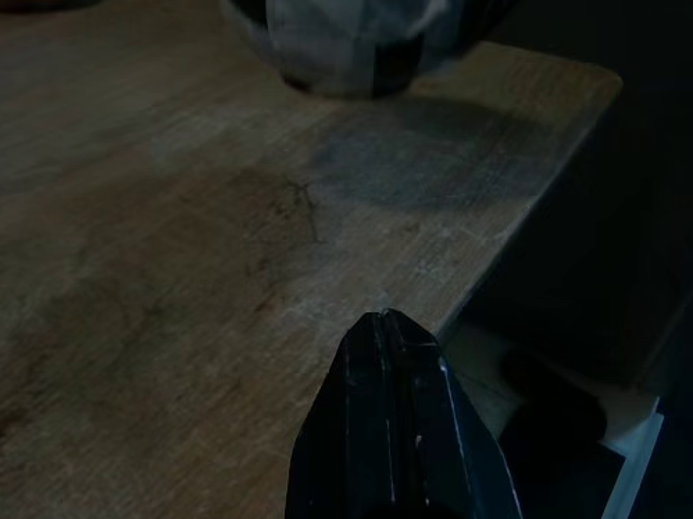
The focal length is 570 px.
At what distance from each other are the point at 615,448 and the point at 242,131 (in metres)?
0.989

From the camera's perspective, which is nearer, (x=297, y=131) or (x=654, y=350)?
(x=297, y=131)

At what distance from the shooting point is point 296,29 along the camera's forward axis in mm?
215

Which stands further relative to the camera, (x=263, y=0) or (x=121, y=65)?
(x=121, y=65)

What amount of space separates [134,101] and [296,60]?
7.31 inches

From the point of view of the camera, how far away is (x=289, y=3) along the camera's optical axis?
20.9cm

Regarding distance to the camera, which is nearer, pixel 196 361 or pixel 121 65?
pixel 196 361

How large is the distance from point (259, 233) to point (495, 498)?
8.09 inches

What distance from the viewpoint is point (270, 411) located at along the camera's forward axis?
0.620 ft

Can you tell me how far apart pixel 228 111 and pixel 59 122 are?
4.07 inches

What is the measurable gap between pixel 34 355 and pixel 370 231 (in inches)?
5.79

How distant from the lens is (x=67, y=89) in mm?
380

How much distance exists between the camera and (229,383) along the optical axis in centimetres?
19.7

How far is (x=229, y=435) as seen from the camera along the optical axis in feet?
0.595

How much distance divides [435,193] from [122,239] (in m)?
0.152

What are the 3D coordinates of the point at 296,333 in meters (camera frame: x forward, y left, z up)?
(0.216, 0.019, -0.028)

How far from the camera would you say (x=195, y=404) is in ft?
0.623

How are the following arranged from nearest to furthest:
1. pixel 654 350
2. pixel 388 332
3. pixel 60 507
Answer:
pixel 388 332 < pixel 60 507 < pixel 654 350

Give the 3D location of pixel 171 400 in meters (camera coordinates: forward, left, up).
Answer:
(0.190, 0.059, -0.048)

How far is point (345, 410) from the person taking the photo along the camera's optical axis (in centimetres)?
7.8

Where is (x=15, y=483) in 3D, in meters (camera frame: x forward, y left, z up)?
(0.166, 0.098, -0.067)

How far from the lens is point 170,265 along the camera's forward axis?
0.244m

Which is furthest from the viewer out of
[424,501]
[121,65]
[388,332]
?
[121,65]
